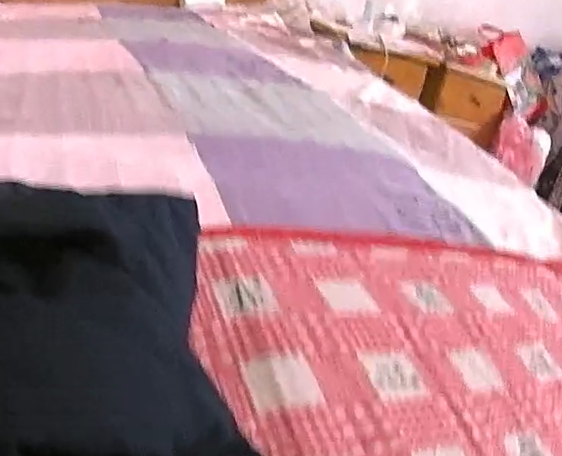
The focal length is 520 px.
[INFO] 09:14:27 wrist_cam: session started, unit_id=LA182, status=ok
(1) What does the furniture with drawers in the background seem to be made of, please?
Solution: It seems to be made of wood.
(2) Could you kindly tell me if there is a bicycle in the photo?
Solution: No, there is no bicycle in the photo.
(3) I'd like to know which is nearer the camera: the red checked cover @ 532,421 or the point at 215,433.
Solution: the point at 215,433
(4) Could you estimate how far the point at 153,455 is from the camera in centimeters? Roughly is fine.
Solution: The depth is 18 centimeters.
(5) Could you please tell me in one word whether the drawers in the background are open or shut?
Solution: Shut
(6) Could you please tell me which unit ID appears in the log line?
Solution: The unit ID is LA182.
